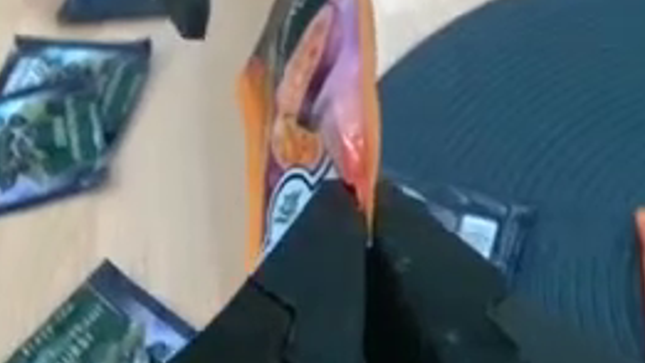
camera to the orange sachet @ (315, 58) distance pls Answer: 5.0 in
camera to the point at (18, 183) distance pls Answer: 13.4 in
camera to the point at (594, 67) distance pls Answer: 13.8 in
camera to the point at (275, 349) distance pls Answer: 2.6 in
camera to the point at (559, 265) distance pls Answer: 11.6 in
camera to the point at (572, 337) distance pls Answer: 2.7 in
